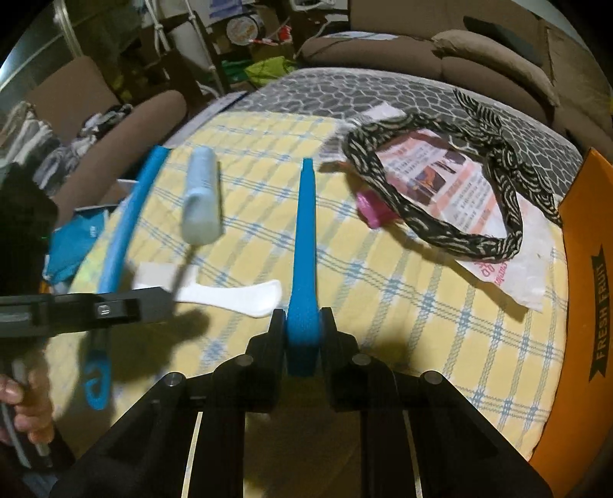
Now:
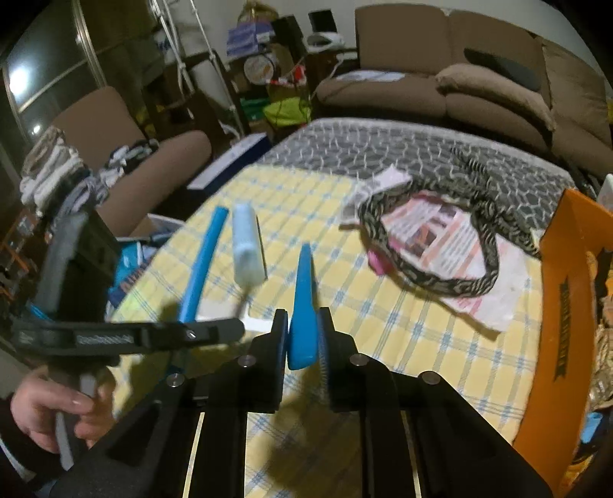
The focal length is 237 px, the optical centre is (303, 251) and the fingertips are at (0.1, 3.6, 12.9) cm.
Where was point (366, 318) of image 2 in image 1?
[355, 285]
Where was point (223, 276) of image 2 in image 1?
[173, 234]
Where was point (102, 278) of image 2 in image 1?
[29, 242]
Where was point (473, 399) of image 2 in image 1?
[495, 399]
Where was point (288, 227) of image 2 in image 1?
[255, 171]
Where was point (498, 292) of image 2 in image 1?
[524, 259]
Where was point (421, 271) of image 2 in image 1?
[433, 219]
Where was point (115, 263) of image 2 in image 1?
[52, 226]
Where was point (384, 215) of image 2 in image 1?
[377, 150]
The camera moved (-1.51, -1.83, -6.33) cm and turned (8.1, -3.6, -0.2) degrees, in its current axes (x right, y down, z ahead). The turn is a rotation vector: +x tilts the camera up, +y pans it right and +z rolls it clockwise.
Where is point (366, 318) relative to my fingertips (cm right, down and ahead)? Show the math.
Match in image 1: (355, 285)
Lens distortion: small
Corrected for the turn = (355, 285) rotated by (-8.1, 3.6, 0.2) degrees = (373, 321)
Shift in x = 373 - 366 = 7 px, too small to triangulate
Depth ≈ 20.5 cm
Right of the camera ≈ 5.7 cm
Down from the camera ≈ 6.1 cm
From the fingertips = (right, down, depth) - fingertips = (5.7, 6.1, 20.5) - (0.1, 3.6, 12.9) = (5.6, 2.5, 7.6) cm
Would closing now pinch that exact spot? no
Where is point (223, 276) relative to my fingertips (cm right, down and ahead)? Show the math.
Match in image 1: (173, 234)
Lens distortion: too large to triangulate
Depth ≈ 27.7 cm
Right of the camera ≈ -9.8 cm
Down from the camera ≈ 3.1 cm
From the fingertips = (right, down, depth) - fingertips = (-9.8, 3.1, 27.7) - (0.1, 3.6, 12.9) = (-9.9, -0.5, 14.8) cm
Would closing now pinch that exact spot? no
